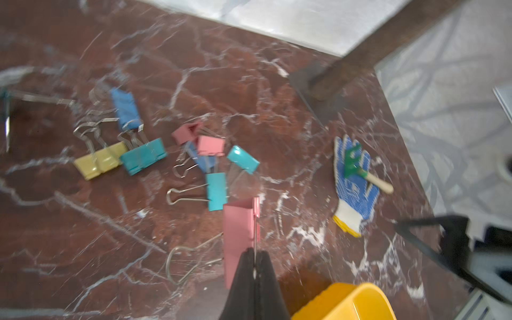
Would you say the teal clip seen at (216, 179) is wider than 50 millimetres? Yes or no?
no
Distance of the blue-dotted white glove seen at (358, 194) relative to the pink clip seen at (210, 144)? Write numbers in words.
three hundred forty-five millimetres
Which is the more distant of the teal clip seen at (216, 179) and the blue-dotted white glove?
the blue-dotted white glove
